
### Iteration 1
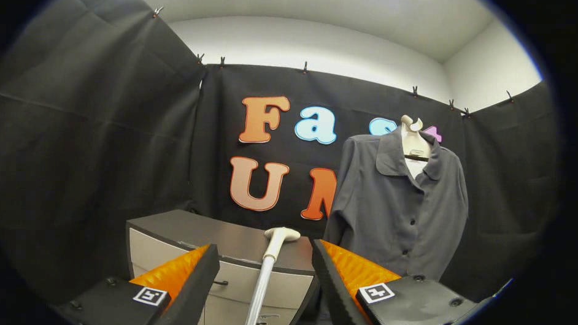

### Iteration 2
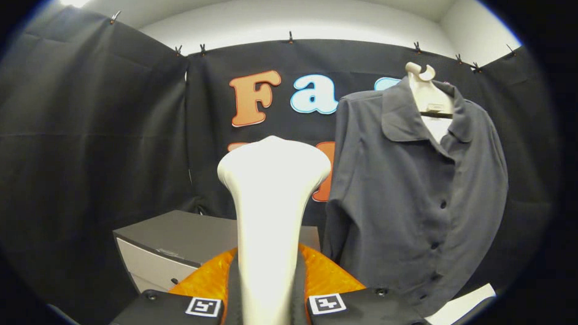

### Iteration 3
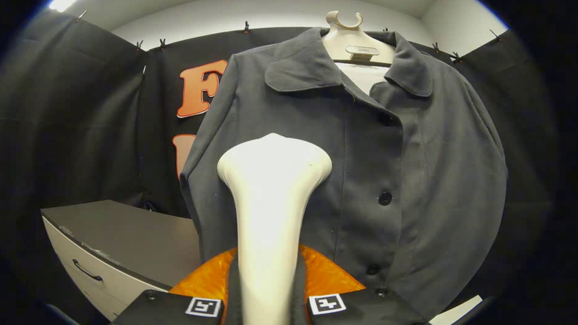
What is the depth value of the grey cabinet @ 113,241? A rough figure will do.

about 265 millimeters

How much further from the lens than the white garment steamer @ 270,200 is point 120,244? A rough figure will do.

about 135 millimeters

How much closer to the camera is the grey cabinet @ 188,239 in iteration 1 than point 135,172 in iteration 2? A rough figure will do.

249 millimeters

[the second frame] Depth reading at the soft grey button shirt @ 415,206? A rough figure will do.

about 319 millimeters

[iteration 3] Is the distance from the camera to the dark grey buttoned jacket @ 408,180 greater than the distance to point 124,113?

no

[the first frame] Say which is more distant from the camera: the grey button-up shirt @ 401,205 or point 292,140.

point 292,140

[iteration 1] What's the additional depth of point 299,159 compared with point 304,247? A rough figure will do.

about 558 millimeters

